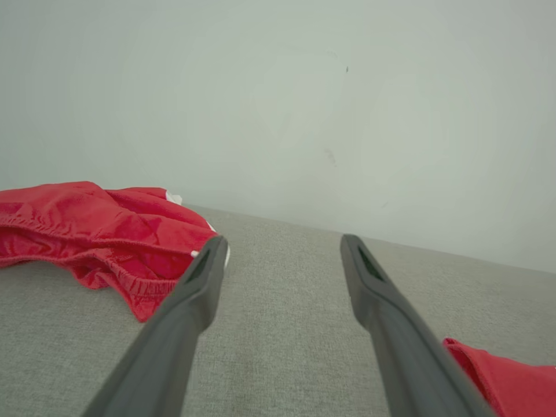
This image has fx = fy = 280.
Question: Find a crumpled garment and give the pixel.
Answer: (x=80, y=226)

